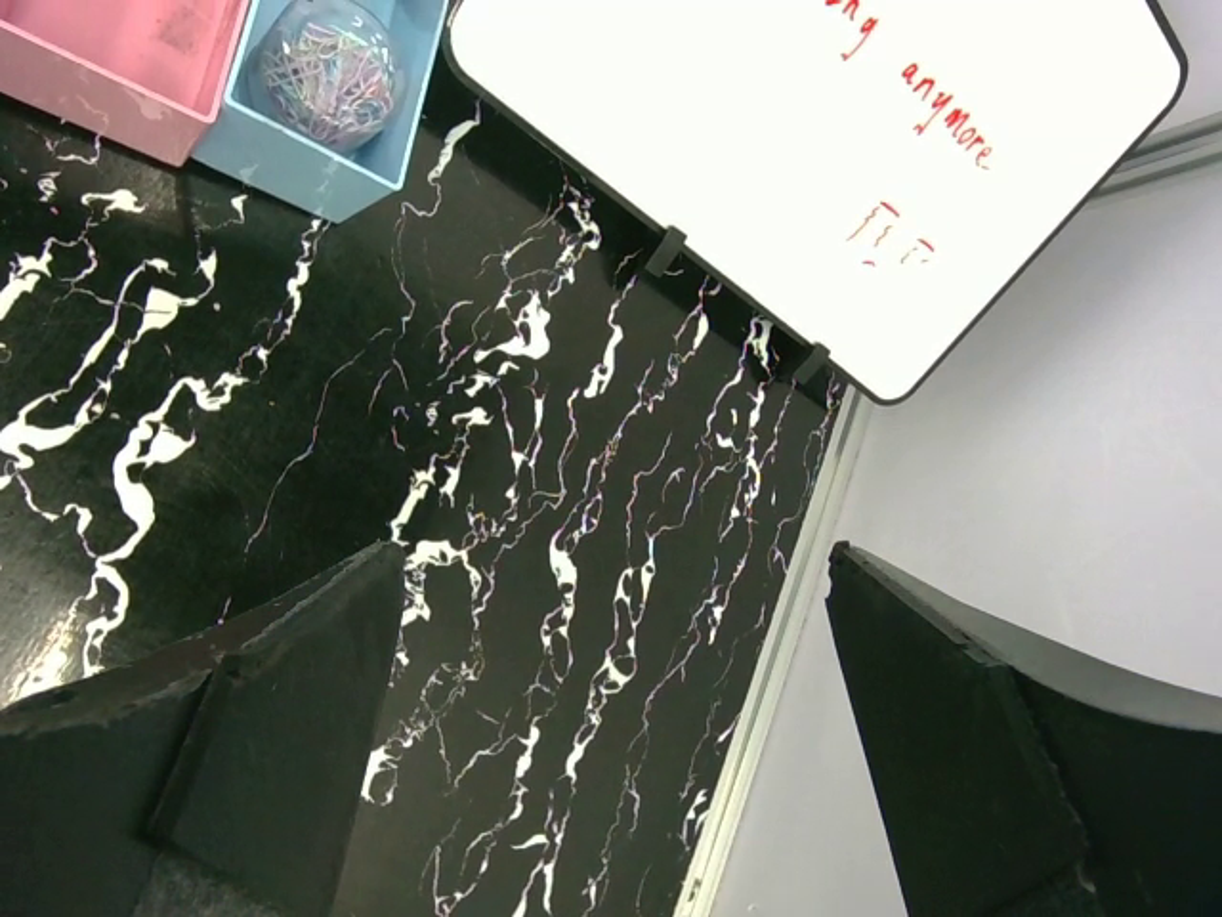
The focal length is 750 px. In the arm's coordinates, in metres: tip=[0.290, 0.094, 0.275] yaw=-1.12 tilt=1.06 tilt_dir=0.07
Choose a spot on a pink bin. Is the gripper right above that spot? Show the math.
Pink bin: at (83, 71)
Spot straight below the gripper: (320, 541)
Offset right in the picture: about -0.102 m
Offset up in the picture: about 0.183 m
Picture right, in the arm's axes = (cos(yaw), sin(yaw)) = (cos(-1.12), sin(-1.12)) = (0.436, -0.900)
Picture up, in the arm's axes = (-sin(yaw), cos(yaw)) = (0.900, 0.436)
Move = offset right * picture right + offset up * picture up = -0.102 * (0.436, -0.900) + 0.183 * (0.900, 0.436) = (0.120, 0.172) m
Target = tip + move = (0.290, 0.094) + (0.120, 0.172) = (0.410, 0.266) m
Distance to move = sqrt(0.120^2 + 0.172^2) = 0.210 m
Lined up (within 0.02 m)? 0.210 >= 0.02, so no
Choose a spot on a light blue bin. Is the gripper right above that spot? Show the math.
Light blue bin: at (249, 148)
Spot straight below the gripper: (320, 541)
Offset right in the picture: about -0.042 m
Offset up in the picture: about 0.173 m
Picture right, in the arm's axes = (cos(yaw), sin(yaw)) = (cos(-1.12), sin(-1.12)) = (0.436, -0.900)
Picture up, in the arm's axes = (-sin(yaw), cos(yaw)) = (0.900, 0.436)
Move = offset right * picture right + offset up * picture up = -0.042 * (0.436, -0.900) + 0.173 * (0.900, 0.436) = (0.137, 0.113) m
Target = tip + move = (0.290, 0.094) + (0.137, 0.113) = (0.427, 0.207) m
Distance to move = sqrt(0.137^2 + 0.113^2) = 0.178 m
Lined up (within 0.02 m)? 0.178 >= 0.02, so no
